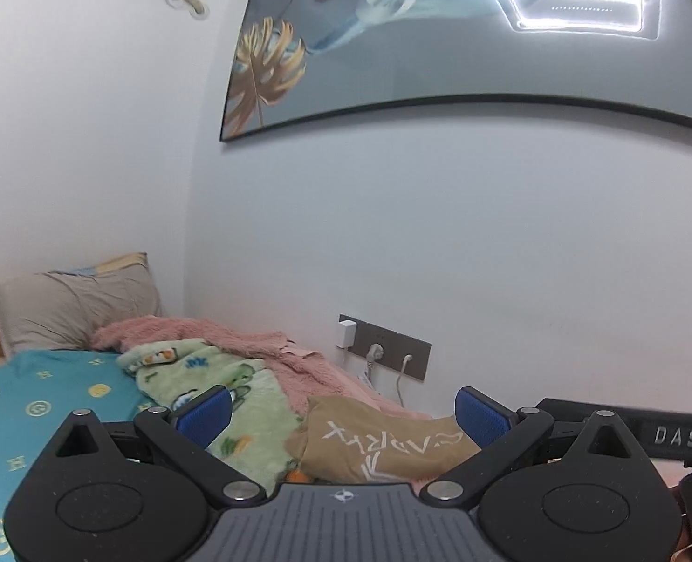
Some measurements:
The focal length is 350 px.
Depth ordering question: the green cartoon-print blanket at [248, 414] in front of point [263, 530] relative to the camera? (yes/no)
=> no
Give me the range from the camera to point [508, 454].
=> 6.9 cm.
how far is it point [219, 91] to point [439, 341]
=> Straight line: 131.2 cm.
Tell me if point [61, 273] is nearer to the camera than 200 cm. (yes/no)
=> yes
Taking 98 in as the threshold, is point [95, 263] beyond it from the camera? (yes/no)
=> no
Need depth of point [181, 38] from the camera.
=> Close to 120.0 cm.
